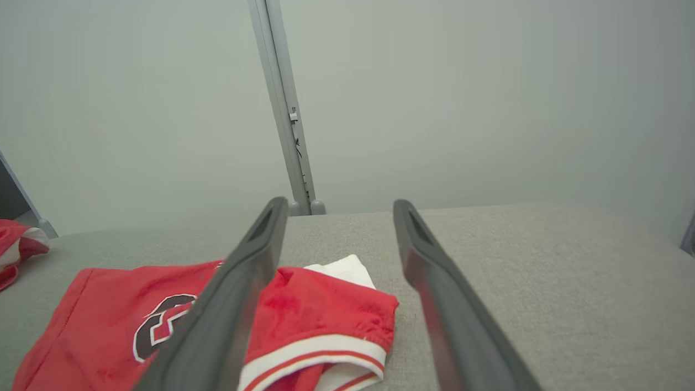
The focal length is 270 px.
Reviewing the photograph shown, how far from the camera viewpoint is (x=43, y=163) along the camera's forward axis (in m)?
0.844

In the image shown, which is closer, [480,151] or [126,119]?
[480,151]

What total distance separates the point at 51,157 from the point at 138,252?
0.792 m

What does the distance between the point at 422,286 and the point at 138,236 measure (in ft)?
1.839

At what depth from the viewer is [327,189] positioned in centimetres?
76.3

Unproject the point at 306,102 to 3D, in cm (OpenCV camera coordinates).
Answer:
(-9.9, -22.9, 66.0)

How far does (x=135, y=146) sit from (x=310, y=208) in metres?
0.549

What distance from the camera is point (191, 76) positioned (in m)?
0.662

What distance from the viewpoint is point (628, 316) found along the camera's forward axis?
0.223 m

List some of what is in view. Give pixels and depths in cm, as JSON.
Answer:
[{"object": "garment", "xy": [130, 321], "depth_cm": 26.2}]

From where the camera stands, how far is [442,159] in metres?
0.682

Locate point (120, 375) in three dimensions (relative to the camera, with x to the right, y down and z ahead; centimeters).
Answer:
(-19.1, 15.2, 21.6)

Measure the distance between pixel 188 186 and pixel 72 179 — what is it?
0.437 metres

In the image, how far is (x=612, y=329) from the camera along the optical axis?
0.214m

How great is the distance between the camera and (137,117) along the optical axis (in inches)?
28.74

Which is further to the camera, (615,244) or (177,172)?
(177,172)

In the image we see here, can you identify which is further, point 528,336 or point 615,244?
point 615,244

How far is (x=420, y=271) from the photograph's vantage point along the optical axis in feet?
0.264
